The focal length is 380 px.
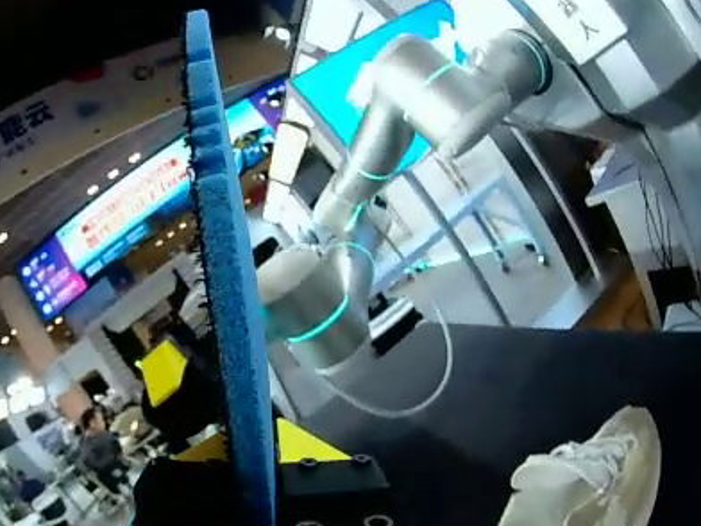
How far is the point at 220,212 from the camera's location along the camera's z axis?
2.43 inches

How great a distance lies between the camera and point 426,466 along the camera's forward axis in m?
0.546

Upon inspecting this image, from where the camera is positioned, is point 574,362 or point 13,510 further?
point 13,510

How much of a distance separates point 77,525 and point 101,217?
5.382 meters

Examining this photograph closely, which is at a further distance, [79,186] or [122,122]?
[79,186]

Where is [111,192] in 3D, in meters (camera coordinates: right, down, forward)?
(-4.394, -1.389, 5.982)

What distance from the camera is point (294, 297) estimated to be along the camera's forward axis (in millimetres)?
473

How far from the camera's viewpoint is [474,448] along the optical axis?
51.2 centimetres

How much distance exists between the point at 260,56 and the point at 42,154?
161.28 inches

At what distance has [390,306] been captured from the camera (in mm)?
3507

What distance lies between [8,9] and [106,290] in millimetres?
5281

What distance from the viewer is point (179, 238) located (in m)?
6.670

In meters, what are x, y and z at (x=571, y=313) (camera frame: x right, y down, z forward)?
(1.229, 0.257, 1.810)

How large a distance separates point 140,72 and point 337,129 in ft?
18.002

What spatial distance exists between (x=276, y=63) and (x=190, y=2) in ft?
6.320

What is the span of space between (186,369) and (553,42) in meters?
0.692

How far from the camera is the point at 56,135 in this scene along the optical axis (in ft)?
14.184

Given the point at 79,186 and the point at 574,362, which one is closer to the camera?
the point at 574,362

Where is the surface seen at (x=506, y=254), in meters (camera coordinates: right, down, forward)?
(1.482, -0.082, 3.350)

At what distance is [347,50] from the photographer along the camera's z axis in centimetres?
161.9

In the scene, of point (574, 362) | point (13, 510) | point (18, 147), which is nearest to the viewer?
point (574, 362)

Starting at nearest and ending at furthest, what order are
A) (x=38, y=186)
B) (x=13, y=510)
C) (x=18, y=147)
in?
(x=13, y=510) → (x=18, y=147) → (x=38, y=186)

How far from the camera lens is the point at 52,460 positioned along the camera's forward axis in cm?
423.6
